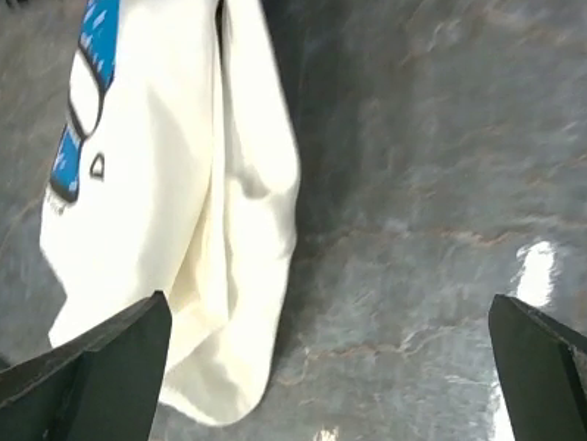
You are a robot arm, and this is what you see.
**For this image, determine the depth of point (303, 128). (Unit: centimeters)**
28.3 centimetres

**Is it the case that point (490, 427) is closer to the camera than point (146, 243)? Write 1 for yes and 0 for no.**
1

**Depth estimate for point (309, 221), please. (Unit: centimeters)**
27.4 centimetres

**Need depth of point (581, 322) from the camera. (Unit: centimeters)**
18.4 centimetres

